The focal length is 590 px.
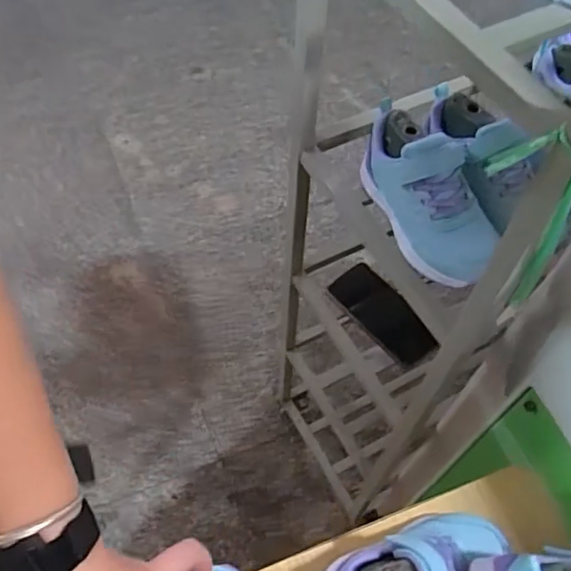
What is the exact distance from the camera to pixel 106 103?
1956 mm

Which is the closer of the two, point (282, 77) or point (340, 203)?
point (340, 203)

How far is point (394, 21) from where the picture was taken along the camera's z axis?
1.978 meters

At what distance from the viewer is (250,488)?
1.277m

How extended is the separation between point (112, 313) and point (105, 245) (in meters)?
0.210

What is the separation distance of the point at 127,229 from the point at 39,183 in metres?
0.338

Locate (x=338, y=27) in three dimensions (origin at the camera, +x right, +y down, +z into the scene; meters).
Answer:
(0.183, -0.884, 2.059)

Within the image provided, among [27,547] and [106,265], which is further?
[106,265]

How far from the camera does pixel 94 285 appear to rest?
154.1 centimetres

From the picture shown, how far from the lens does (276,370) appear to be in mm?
1412

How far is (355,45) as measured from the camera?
2116 millimetres

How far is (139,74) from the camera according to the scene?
78.84 inches

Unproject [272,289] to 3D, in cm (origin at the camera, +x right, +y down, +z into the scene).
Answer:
(-3.4, 1.1, 154.5)

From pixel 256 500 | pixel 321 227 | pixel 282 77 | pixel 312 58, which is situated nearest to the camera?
pixel 312 58

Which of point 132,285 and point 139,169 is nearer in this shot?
point 132,285

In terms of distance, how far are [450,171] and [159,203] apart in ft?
4.281

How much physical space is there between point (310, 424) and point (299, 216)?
62.9 centimetres

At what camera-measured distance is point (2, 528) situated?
0.305 m

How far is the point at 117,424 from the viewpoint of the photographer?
52.42 inches

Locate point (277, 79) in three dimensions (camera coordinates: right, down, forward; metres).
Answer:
(-0.026, -0.683, 1.983)

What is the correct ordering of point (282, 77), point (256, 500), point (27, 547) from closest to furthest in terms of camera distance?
point (27, 547) → point (256, 500) → point (282, 77)

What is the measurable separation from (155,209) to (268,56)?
2.459 feet

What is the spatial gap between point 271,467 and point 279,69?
4.409 feet
